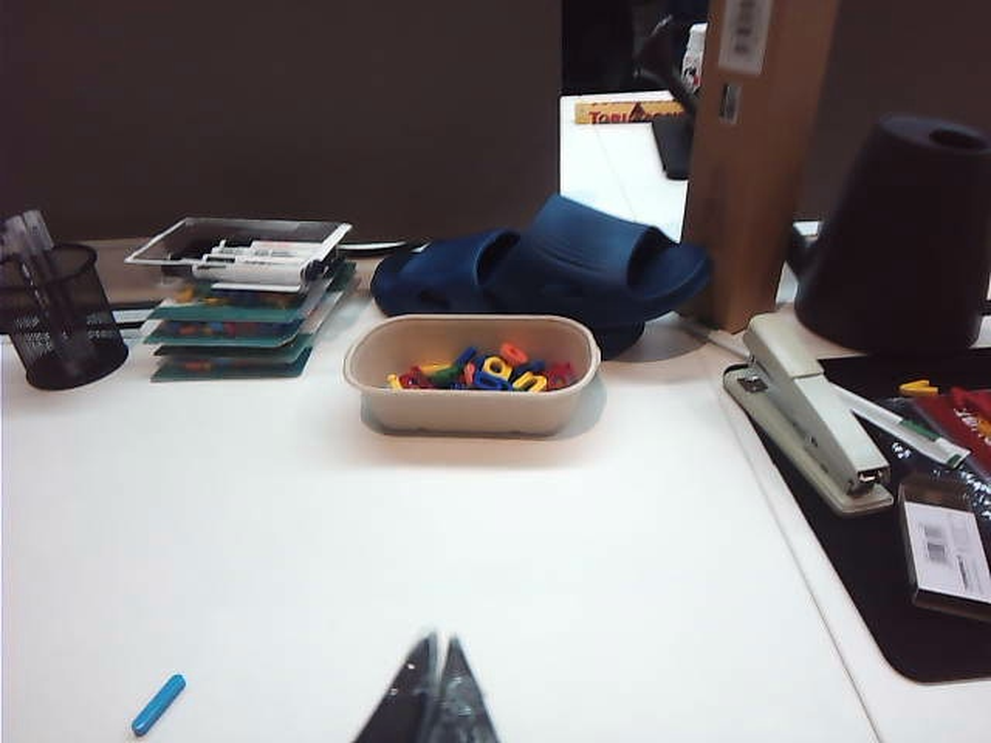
**Question:** Before I do anything, I need to know how wide the stapler is.
(1) 124 millimetres
(2) 80 millimetres
(3) 52 millimetres
**Answer:** (3)

**Question:** Give me the longest visible dimension of the stapler.
(1) 38 millimetres
(2) 305 millimetres
(3) 76 millimetres
(4) 153 millimetres
**Answer:** (4)

